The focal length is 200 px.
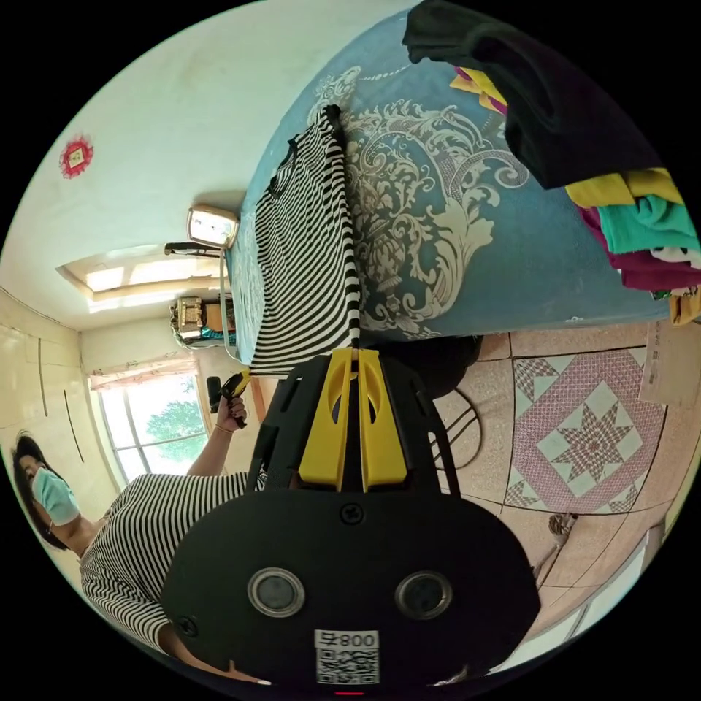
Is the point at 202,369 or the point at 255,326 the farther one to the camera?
the point at 202,369

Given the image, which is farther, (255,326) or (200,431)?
(200,431)

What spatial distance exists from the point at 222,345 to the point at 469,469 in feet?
11.219

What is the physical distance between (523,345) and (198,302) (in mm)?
3391

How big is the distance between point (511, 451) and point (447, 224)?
829mm

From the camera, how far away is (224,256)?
1.403 metres

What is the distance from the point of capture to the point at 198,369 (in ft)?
10.364

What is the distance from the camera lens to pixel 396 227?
241mm

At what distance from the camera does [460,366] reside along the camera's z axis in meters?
0.453

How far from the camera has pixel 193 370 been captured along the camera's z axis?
3.074 meters

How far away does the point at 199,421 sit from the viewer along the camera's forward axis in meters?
3.295

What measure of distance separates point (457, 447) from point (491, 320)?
80.1cm

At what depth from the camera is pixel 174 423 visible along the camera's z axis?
2.984 metres

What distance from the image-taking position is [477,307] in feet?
0.638

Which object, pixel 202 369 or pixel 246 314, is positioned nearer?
pixel 246 314

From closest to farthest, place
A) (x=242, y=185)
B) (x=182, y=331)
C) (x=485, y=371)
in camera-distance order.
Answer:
(x=485, y=371) < (x=242, y=185) < (x=182, y=331)

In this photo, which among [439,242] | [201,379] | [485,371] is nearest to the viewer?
[439,242]

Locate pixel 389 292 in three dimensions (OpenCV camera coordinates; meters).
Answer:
(0.055, -0.087, 0.266)

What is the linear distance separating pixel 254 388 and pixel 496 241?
165.04 inches

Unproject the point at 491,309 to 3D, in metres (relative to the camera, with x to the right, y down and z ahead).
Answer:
(0.153, -0.050, 0.187)

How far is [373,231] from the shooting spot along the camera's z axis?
275 mm

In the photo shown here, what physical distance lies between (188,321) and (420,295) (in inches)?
125.21

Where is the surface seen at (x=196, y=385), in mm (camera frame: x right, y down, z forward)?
(-2801, 520, 3150)
